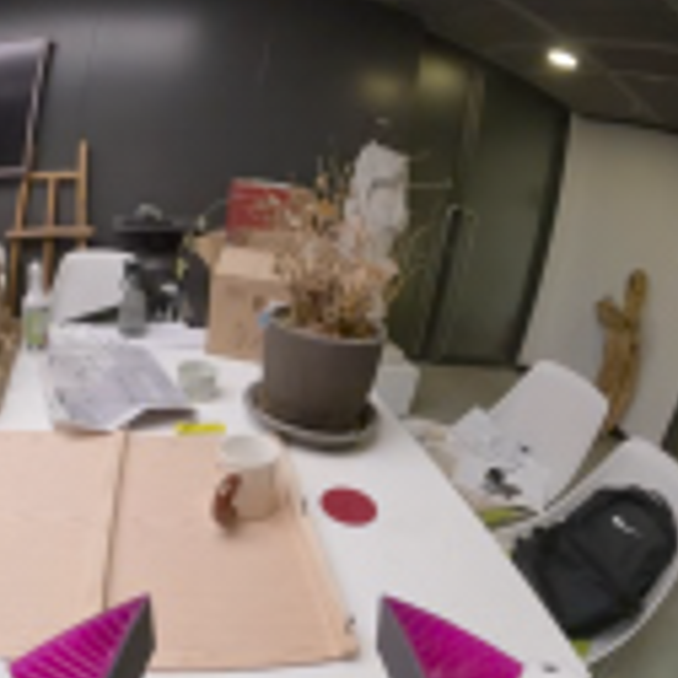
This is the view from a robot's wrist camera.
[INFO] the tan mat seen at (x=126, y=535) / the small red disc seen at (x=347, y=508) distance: 33.2 cm
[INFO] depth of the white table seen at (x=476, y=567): 61.7 cm
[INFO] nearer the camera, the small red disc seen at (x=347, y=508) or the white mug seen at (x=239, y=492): The white mug
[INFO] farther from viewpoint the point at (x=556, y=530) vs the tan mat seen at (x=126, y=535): The point at (x=556, y=530)
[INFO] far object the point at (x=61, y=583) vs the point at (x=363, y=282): The point at (x=363, y=282)
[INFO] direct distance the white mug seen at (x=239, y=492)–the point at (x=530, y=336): 421.7 cm
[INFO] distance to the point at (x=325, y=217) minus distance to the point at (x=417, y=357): -299.7 cm
